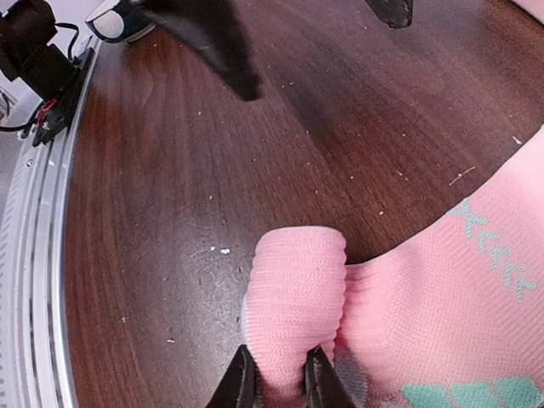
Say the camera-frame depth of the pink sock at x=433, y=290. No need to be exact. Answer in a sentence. The z-distance from the camera to the pink sock at x=433, y=290 is 9 centimetres.
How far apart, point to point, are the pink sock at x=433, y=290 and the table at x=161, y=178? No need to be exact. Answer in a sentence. A string stretched from the pink sock at x=433, y=290 to the table at x=161, y=178 would measure 15 centimetres.
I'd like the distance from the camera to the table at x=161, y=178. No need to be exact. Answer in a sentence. Relative to the camera, the table at x=161, y=178 sits at a depth of 16 centimetres.
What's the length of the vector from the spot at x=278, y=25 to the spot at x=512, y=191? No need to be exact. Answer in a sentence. The straight-line distance between the spot at x=278, y=25 and the spot at x=512, y=191 is 20 centimetres.
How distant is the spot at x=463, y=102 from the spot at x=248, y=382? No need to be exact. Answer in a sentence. The spot at x=248, y=382 and the spot at x=463, y=102 are 16 centimetres apart.
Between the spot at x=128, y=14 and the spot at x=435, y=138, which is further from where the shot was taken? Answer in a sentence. Between the spot at x=435, y=138 and the spot at x=128, y=14, the greater distance from the camera belongs to the spot at x=128, y=14.
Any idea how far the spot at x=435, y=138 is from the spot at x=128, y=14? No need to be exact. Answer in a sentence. The 3D distance between the spot at x=435, y=138 and the spot at x=128, y=14 comes to 33 centimetres.
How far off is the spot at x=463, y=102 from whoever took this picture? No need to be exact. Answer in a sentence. The distance from the camera to the spot at x=463, y=102 comes out to 12 centimetres.
